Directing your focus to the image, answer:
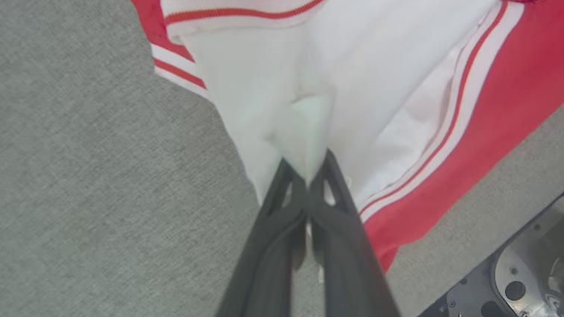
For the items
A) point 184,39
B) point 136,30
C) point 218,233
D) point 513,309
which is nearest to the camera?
point 184,39

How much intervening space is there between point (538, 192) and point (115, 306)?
0.27m

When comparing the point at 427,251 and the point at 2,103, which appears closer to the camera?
the point at 2,103

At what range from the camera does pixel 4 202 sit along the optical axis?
7.97 inches

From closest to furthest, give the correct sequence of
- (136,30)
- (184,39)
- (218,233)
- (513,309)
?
(184,39) < (136,30) < (218,233) < (513,309)

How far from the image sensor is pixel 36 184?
0.658 feet

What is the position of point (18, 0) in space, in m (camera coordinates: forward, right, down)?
(0.187, -0.130, -0.079)

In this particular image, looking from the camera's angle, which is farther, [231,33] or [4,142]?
[4,142]

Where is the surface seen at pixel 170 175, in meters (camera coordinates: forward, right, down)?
(0.200, -0.057, 0.009)

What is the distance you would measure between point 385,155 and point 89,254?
0.16 metres

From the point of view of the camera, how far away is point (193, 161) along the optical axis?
0.654 ft

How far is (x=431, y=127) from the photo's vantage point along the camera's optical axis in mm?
181

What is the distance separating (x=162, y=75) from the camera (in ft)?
0.61

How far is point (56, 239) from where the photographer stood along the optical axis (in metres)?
0.21

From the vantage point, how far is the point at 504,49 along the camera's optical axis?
0.18 metres

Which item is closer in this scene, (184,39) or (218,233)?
(184,39)

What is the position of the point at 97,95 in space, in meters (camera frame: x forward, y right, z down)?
(0.193, -0.092, -0.032)

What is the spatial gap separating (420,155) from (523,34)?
3.49 inches

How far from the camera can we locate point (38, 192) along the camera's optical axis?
20.1 centimetres

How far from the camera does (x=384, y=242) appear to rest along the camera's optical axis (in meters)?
0.21

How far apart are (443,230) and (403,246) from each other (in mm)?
28

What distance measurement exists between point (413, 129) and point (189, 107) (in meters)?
0.12

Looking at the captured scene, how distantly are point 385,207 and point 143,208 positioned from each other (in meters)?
0.13
